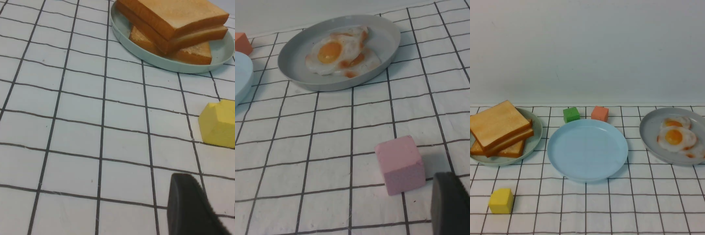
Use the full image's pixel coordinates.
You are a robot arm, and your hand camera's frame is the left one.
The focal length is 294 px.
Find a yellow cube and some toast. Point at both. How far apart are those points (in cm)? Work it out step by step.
Yellow cube: at (224, 123), depth ≈ 28.1 cm
Toast: at (175, 19), depth ≈ 35.9 cm
Difference in the image plane ≈ 12.8 cm
Depth difference = 35.9 - 28.1 = 7.8 cm
Total distance = sqrt(difference in the image plane^2 + depth difference^2) = sqrt(12.8^2 + 7.8^2) = 15.0 cm
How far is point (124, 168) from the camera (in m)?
0.259
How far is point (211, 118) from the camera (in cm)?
29.5
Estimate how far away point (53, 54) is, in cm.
35.0
